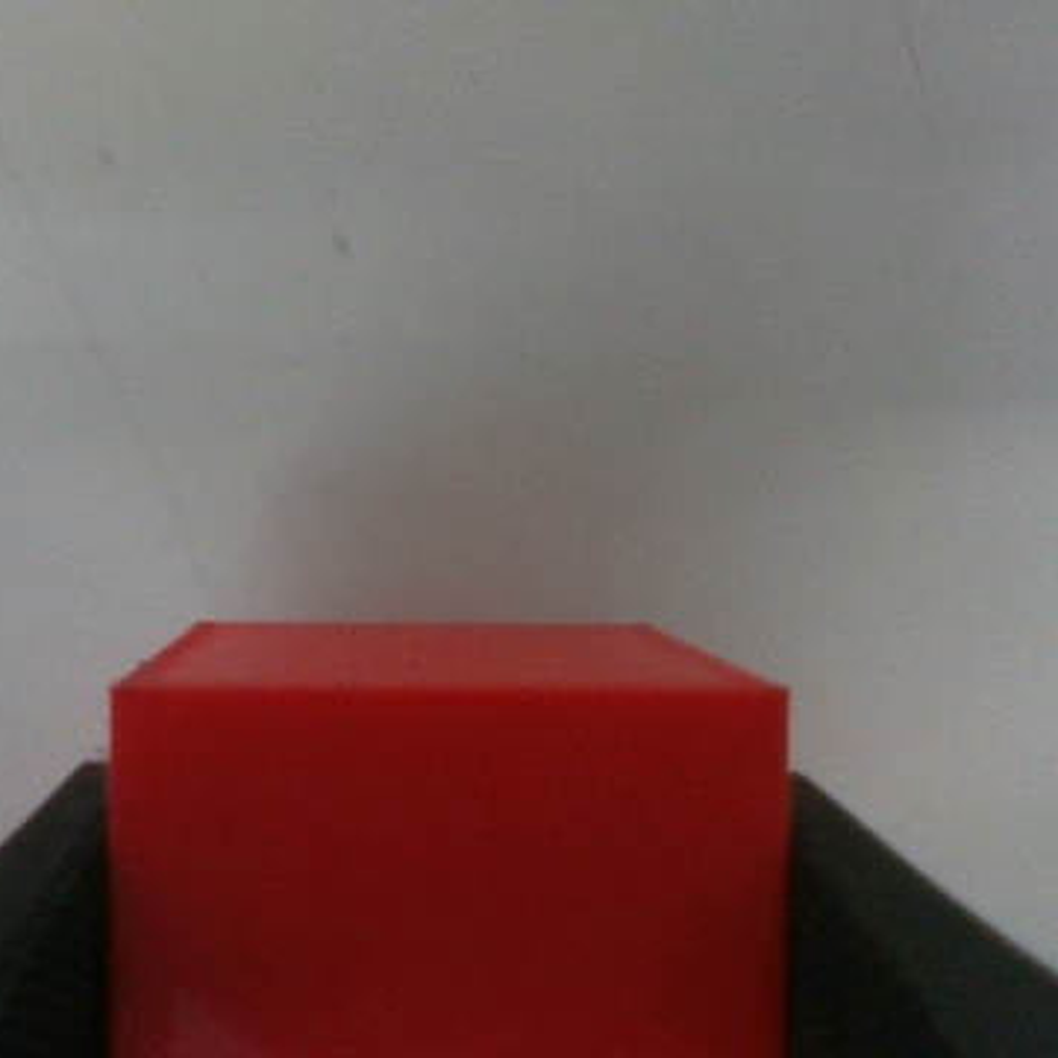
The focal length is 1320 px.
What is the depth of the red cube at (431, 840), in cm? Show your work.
Actual size: about 5.2 cm
Edges: (110, 840), (786, 840)
Apparent size = 786 - 110 = 676 px
Distance = focal length * actual size / apparent size = 1320 * 5.2 / 676 = 10.2 cm
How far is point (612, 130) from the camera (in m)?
0.159
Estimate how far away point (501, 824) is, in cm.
10.6
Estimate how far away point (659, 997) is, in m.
0.105
